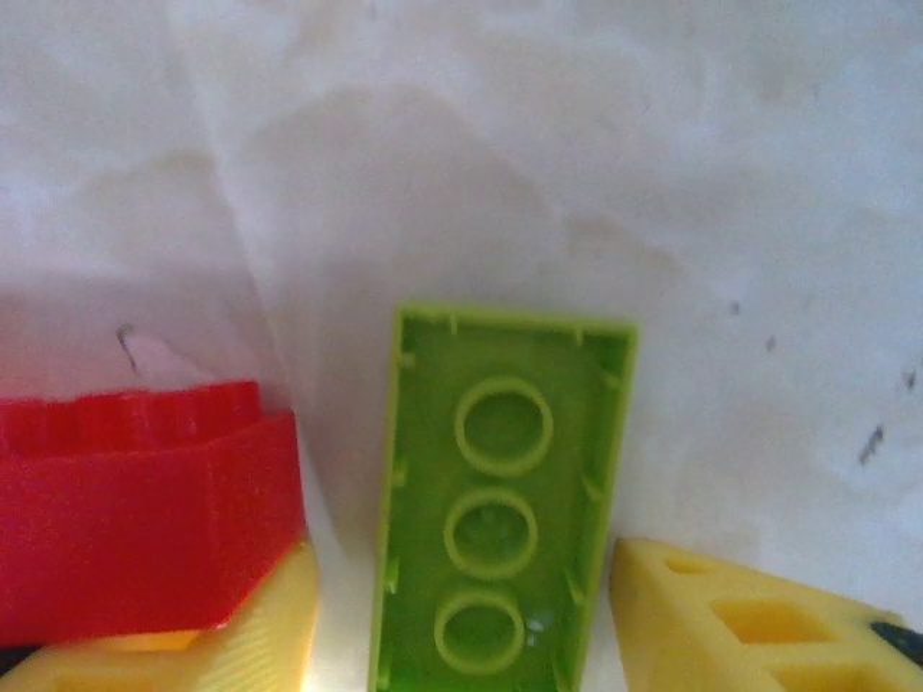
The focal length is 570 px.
Query: Working rightmost-first in the camera view, which should be grasped before the other, the red brick at <137, 498> or the upside-down green brick at <498, 521>?
Result: the upside-down green brick
Query: Suppose we store range-from-camera for the red brick at <137, 498> and the upside-down green brick at <498, 521>. Which gets the minimum of the two ranges, the red brick at <137, 498> or the upside-down green brick at <498, 521>?
Result: the red brick
Query: For a person standing opposite the camera and facing it, which side of the red brick at <137, 498> is the upside-down green brick at <498, 521> on from their point of view, right or left?
Result: left
